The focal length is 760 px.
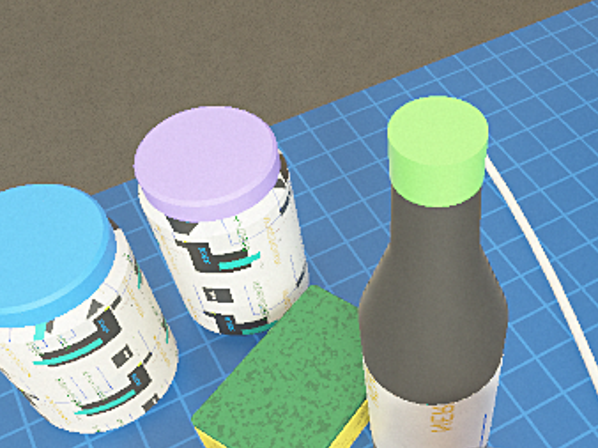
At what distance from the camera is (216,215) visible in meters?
0.389

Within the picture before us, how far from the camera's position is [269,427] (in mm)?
388

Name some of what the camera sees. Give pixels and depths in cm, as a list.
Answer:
- jar (223, 216): 39.1 cm

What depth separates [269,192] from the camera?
0.405 metres

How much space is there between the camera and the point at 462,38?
2.085 meters

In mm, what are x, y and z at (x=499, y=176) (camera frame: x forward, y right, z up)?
(525, 139, 33)

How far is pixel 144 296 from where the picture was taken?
407 mm

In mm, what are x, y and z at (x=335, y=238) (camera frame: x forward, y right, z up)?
(512, 25, -10)

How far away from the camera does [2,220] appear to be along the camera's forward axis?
0.389 meters

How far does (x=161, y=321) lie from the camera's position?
43.5 centimetres

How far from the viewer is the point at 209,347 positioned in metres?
0.466
